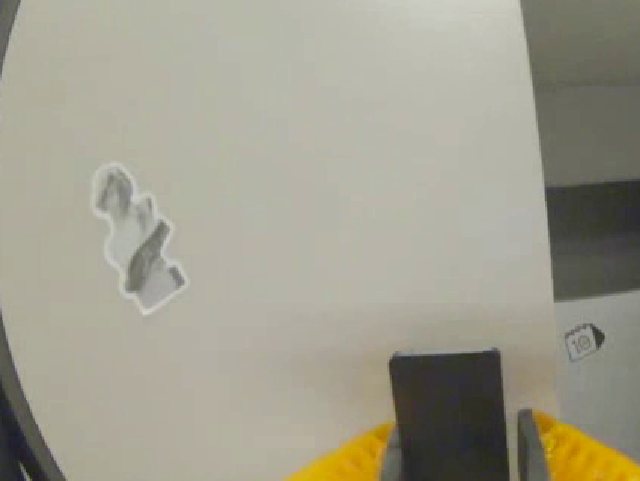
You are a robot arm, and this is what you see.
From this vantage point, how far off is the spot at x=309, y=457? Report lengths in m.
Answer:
Roughly 0.175 m from the viewpoint.
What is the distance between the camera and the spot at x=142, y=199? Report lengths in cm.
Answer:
Somewhere near 18.8 cm.
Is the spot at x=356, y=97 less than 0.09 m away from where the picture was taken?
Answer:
No.
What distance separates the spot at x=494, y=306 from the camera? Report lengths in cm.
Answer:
Maybe 15.1 cm.
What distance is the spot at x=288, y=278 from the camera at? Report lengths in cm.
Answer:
17.2 cm, roughly.
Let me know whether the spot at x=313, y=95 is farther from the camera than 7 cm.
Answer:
Yes.
